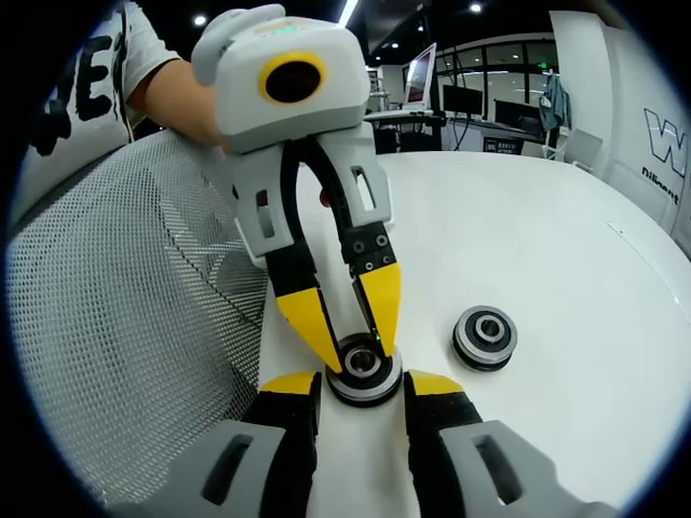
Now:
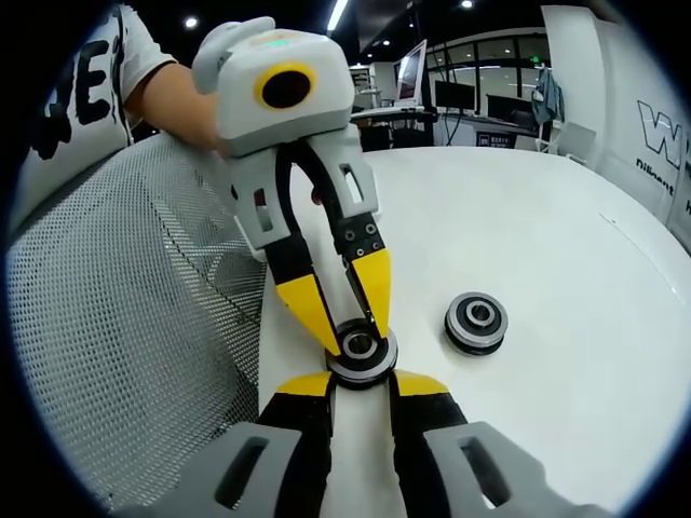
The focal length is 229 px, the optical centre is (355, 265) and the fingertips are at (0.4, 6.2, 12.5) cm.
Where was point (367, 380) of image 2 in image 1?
[369, 398]
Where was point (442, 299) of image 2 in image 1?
[450, 311]
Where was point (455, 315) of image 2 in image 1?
[463, 329]
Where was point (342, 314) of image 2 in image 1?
[346, 328]
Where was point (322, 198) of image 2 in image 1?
[330, 201]
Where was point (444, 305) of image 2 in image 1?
[453, 318]
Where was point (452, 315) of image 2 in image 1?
[461, 329]
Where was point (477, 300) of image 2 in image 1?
[487, 314]
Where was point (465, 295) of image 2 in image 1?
[475, 308]
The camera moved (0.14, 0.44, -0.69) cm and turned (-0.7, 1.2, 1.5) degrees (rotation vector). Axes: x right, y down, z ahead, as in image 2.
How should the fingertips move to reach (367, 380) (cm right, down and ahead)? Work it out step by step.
In image 1: (369, 398)
Lens distortion: too large to triangulate
Estimated depth: about 11.1 cm
Right of the camera: about 0.7 cm
Down from the camera: about 6.1 cm
From the fingertips = (right, down, depth) - fingertips = (0.7, 6.1, 11.1) - (0.4, 6.2, 12.5) = (0.3, -0.1, -1.4) cm
Would closing now pinch that exact spot? yes
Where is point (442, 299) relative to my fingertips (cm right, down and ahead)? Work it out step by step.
In image 1: (450, 311)
Lens distortion: small
Without the rotation = (450, 311) rotated by (0.7, -1.2, -1.5) degrees = (445, 305)
Disparity in y = 305 - 299 = 6 px, too small to triangulate
Estimated depth: about 16.5 cm
Right of the camera: about 6.6 cm
Down from the camera: about 2.6 cm
From the fingertips = (right, down, depth) - fingertips = (6.6, 2.6, 16.5) - (0.4, 6.2, 12.5) = (6.2, -3.6, 4.0) cm
Would closing now pinch that exact spot? no
